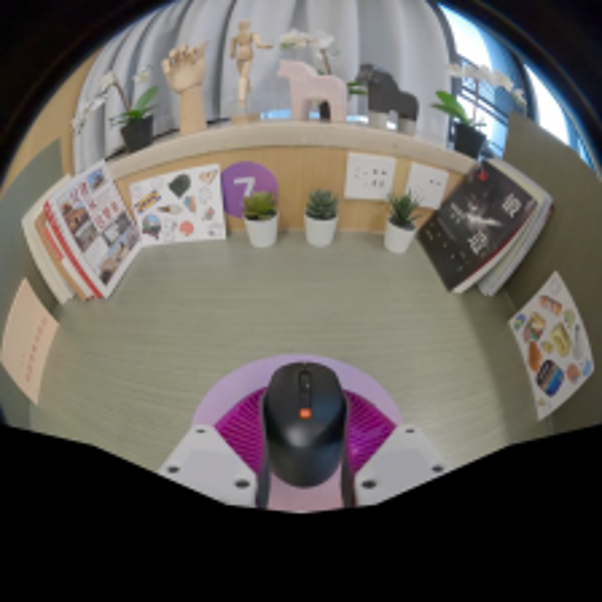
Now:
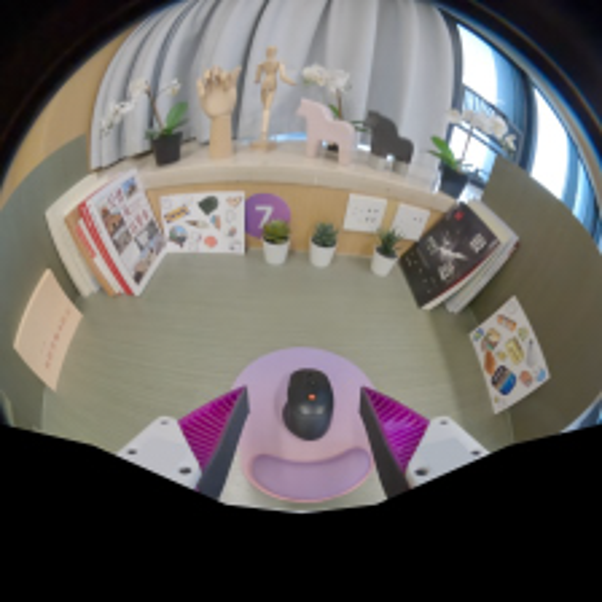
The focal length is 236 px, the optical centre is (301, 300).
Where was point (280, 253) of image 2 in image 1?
[269, 233]
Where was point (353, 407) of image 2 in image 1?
hidden
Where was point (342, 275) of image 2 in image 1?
[349, 255]
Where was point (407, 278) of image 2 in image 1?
[429, 255]
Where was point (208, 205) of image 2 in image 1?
[179, 186]
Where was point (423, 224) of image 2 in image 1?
[442, 188]
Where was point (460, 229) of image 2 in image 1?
[488, 191]
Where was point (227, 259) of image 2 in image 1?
[207, 247]
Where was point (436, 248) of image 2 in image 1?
[462, 216]
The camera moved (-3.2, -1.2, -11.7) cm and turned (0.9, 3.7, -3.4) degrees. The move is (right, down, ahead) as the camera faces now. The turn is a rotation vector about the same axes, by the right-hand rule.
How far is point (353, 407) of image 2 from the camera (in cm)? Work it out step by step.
Same point in image 1: hidden, so can't triangulate
Depth ≈ 32.3 cm
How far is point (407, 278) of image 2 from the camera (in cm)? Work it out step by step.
Same point in image 1: (429, 255)
Lens distortion: too large to triangulate
Depth ≈ 54.8 cm
